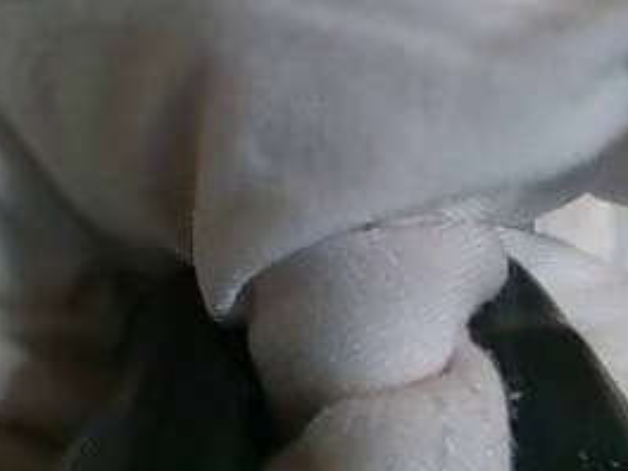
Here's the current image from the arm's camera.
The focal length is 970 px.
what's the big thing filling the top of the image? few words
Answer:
pale, draped fabric
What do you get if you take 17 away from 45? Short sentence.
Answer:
Taking 17 away from 45 leaves 28.
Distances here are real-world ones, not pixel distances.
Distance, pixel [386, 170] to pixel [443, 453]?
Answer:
2.0 cm
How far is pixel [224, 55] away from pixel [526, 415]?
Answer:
3.4 cm
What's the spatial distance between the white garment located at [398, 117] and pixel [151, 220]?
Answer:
2.4 cm
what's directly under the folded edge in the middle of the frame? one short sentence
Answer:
A bunched, pale roll of material is under the folded edge.
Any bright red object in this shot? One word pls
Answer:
No
